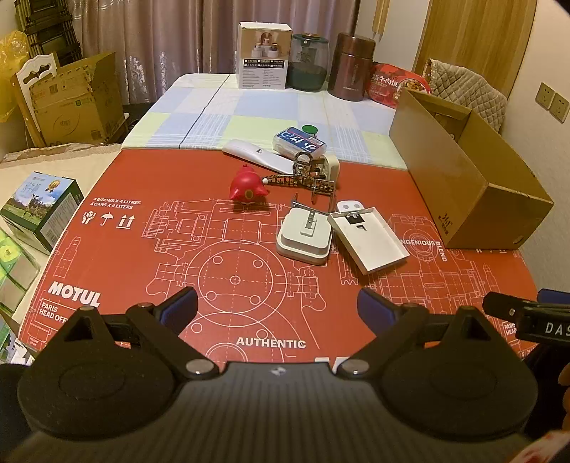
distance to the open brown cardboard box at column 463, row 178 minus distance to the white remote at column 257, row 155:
-5.2 inches
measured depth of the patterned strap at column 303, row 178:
15.8 inches
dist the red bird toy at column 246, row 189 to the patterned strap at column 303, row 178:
3.9 inches
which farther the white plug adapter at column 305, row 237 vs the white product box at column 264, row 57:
the white product box
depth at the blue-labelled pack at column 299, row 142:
17.5 inches
